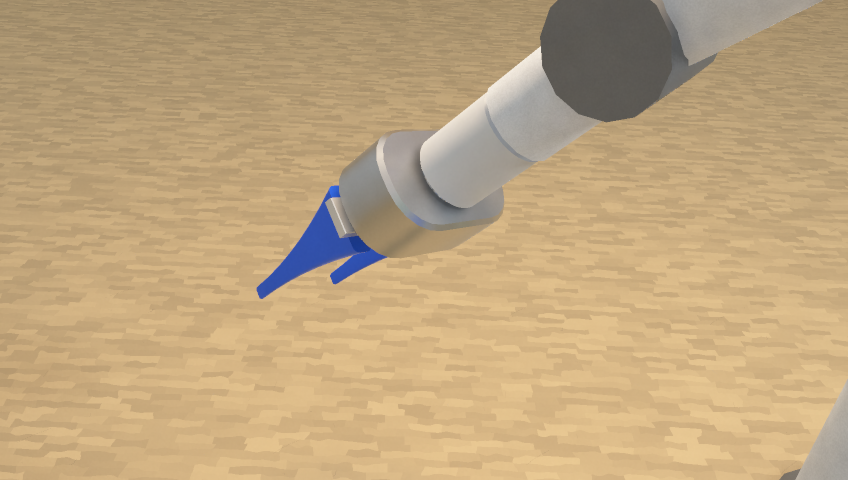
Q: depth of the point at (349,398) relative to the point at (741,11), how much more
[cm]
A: 43.6 centimeters.
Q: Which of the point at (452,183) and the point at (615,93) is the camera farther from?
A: The point at (452,183).
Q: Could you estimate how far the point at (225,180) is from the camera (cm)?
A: 109.6 centimeters.
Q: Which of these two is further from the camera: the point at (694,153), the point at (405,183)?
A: The point at (694,153).
